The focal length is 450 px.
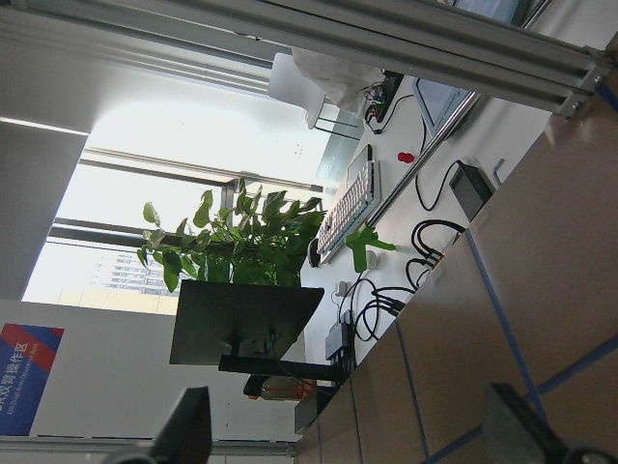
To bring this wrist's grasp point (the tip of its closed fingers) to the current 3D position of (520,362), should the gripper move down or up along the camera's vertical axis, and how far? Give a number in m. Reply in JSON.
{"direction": "down", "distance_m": 0.088}

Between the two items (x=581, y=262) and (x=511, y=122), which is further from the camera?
(x=511, y=122)

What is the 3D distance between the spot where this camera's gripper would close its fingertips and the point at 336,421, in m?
0.927

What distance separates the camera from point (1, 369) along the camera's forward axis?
7.210 ft

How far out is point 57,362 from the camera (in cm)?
230.0

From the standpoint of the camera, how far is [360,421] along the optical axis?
2.902ft

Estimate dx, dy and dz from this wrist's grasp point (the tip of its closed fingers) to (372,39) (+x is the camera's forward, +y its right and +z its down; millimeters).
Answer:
(231, 41, -225)

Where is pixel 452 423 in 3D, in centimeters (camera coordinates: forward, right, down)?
(60.6, 19.1, 25.9)

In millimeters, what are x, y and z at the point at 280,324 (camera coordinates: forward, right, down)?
(1109, -75, 228)

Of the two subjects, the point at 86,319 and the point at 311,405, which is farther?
the point at 86,319

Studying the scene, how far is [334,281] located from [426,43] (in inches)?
40.89

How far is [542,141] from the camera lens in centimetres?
51.4

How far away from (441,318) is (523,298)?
0.547ft

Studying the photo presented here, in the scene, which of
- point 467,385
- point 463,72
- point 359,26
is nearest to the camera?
point 359,26

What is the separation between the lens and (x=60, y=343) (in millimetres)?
2372

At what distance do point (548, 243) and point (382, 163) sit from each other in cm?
68.7

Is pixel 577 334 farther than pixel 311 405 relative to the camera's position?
No

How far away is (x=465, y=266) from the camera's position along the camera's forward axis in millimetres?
623

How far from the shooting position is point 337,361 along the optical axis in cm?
121.0

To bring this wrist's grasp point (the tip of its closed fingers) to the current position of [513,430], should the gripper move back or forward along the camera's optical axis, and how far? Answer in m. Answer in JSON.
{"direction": "back", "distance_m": 0.036}

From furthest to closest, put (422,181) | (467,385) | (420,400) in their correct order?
(422,181), (420,400), (467,385)

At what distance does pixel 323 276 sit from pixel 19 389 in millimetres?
1709

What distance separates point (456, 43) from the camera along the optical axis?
1.313 feet

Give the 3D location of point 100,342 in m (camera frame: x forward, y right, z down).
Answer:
(2.433, -1.139, 0.600)

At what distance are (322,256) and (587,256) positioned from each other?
109.2 cm

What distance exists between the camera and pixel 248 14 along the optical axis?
0.369m

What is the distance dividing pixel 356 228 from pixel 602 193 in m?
0.855
